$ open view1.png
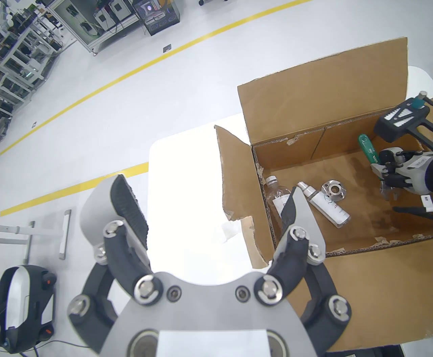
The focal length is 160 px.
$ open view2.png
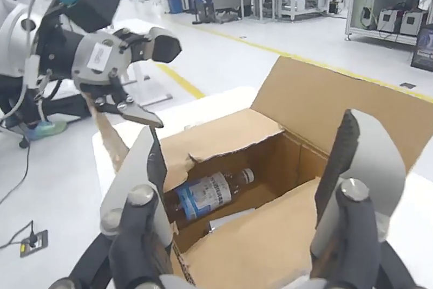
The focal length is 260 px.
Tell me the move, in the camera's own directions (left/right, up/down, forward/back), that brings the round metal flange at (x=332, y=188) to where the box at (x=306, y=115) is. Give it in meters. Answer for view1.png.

left: 0.13 metres, up: 0.15 metres, back: 0.10 metres

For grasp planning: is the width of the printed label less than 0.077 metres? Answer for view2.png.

yes

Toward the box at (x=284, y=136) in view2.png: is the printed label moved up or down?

up

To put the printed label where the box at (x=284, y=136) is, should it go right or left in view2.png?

right

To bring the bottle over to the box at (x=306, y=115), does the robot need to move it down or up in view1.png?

up

